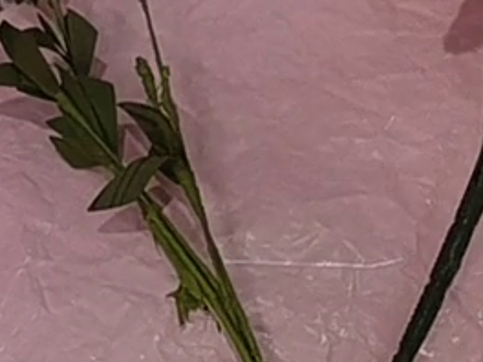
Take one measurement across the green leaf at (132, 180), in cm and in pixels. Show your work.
True size ~ 2.7 cm
Edges: (104, 210), (158, 155)
Size in the image = sqrt((158 - 104)**2 + (210 - 155)**2) = 77 px
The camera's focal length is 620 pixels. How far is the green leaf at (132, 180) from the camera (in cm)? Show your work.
Depth = focal length * true size / size in the image = 620 * 2.7 / 77 = 21.7 cm
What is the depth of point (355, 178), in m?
0.236
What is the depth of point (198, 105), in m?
0.259
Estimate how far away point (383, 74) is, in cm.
25.8
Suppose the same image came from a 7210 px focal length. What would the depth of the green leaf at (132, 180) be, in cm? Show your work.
Depth = focal length * true size / size in the image = 7210 * 2.7 / 77 = 252.8 cm
